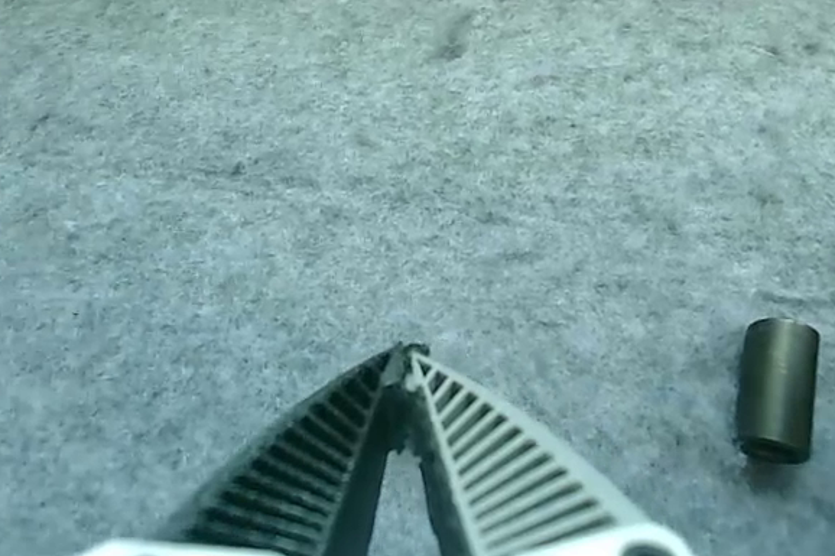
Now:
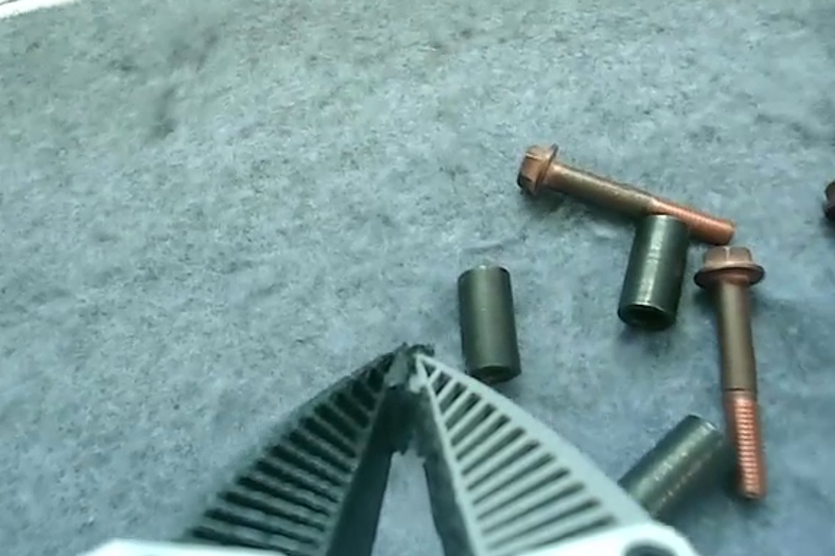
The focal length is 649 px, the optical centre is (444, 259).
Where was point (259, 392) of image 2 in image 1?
[485, 362]
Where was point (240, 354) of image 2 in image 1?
[475, 314]
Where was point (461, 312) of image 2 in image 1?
[744, 363]
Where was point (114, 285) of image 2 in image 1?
[362, 194]
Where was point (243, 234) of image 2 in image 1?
[508, 187]
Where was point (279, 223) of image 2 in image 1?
[550, 188]
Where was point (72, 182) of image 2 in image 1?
[347, 77]
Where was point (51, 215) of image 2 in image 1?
[319, 103]
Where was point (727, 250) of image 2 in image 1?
out of view
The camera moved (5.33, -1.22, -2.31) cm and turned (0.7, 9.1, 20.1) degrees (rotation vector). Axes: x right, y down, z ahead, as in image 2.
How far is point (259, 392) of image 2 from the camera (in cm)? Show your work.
Match in image 1: (485, 362)
Lens distortion: small
With the camera's turn undone = (485, 362) rotated by (-0.7, -9.1, -20.1) degrees = (418, 367)
Parallax in x = 418 - 259 = 159 px
Pixels from centre = 418 - 444 = -26 px
Depth = (focal length · move right - pixels from centre · move ahead) / parallax = (649 · 5.33 - (-26) · (-2.31)) / 159 = (3459.17 - 60.06) / 159 = 3399.11 / 159 = 21.4 cm
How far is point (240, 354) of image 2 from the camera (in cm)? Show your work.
Match in image 1: (475, 314)
Lens distortion: small
With the camera's turn undone = (475, 314) rotated by (-0.7, -9.1, -20.1) degrees = (392, 326)
Parallax in x = 392 - 240 = 152 px
Pixels from centre = 392 - 444 = -52 px
Depth = (focal length · move right - pixels from centre · move ahead) / parallax = (649 · 5.33 - (-52) · (-2.31)) / 152 = (3459.17 - 120.12) / 152 = 3339.05 / 152 = 22.0 cm
